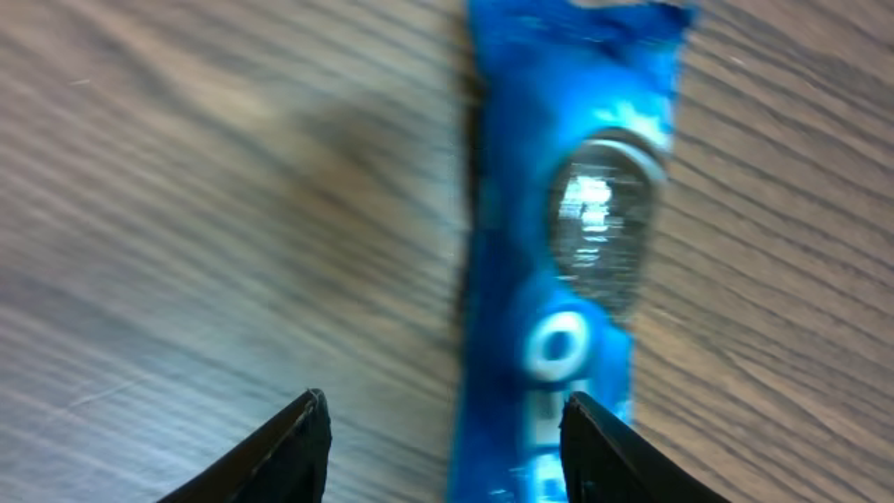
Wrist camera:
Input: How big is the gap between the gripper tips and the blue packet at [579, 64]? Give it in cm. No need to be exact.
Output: 9 cm
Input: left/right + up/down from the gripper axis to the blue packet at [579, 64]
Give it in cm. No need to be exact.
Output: right: 3 cm / up: 7 cm
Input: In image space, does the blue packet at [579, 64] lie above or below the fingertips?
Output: above
